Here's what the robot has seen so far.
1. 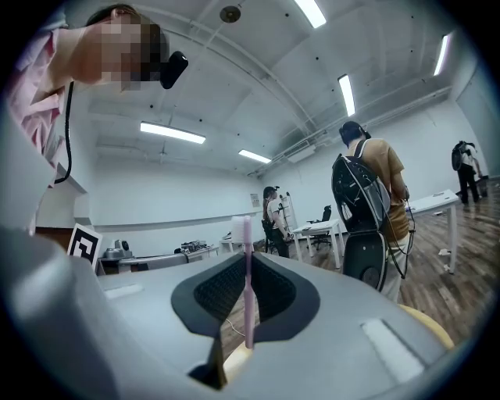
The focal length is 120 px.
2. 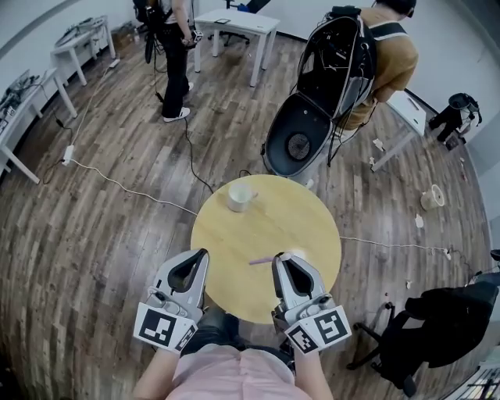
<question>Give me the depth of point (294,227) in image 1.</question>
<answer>4.0 m</answer>
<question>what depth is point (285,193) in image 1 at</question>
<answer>4.4 m</answer>
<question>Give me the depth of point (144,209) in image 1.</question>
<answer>2.2 m</answer>
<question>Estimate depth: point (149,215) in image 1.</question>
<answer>2.3 m</answer>
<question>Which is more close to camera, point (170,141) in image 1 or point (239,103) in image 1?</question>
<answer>Point (239,103) in image 1</answer>
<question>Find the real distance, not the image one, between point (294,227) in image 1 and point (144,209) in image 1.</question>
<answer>4.5 m</answer>
